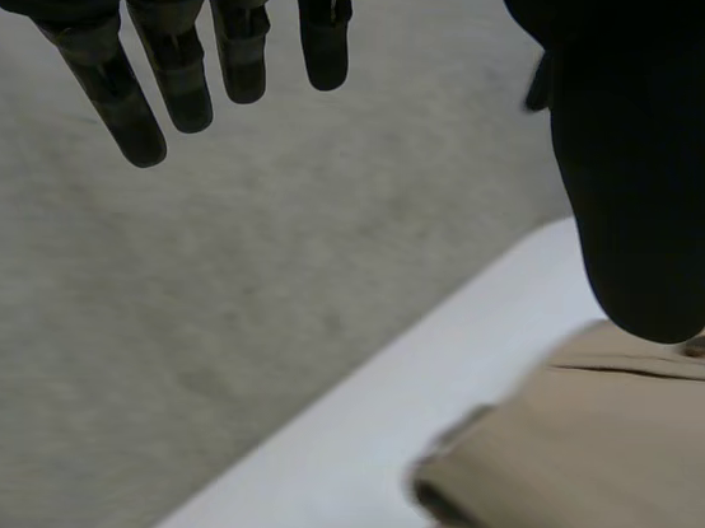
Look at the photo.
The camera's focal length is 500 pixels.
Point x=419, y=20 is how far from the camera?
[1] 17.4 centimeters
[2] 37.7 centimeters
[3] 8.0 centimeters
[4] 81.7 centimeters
4
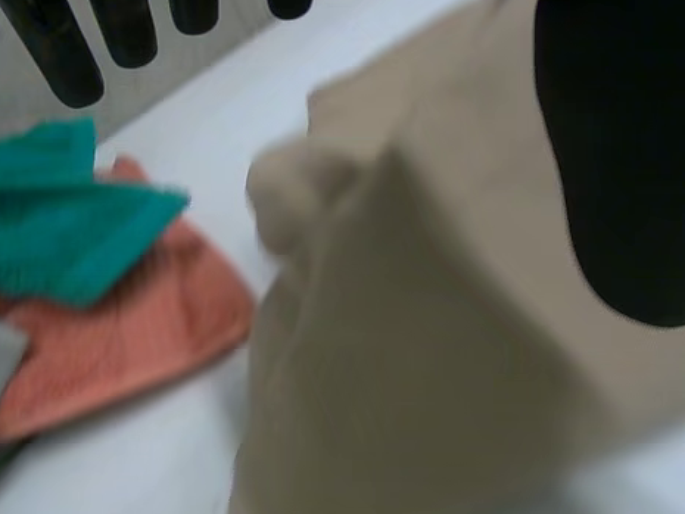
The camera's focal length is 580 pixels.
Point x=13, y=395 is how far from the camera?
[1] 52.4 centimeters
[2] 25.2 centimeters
2
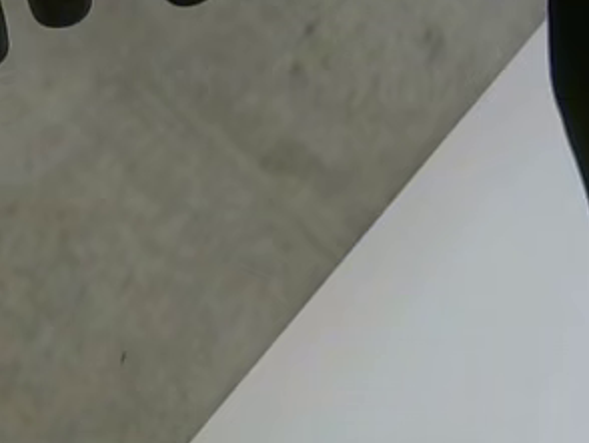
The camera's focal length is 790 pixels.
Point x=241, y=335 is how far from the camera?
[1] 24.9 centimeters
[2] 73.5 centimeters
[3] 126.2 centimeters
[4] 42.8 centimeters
2
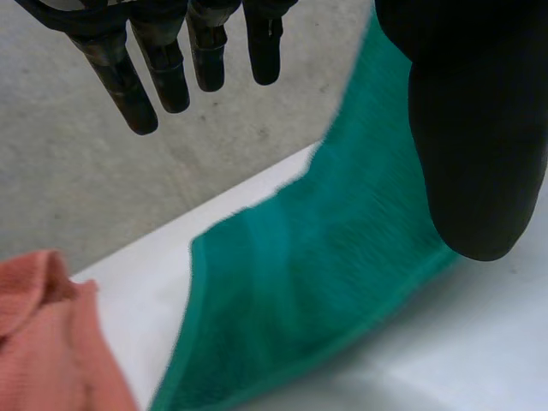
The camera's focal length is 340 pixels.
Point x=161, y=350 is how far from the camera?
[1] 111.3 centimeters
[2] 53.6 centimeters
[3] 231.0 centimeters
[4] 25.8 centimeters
4
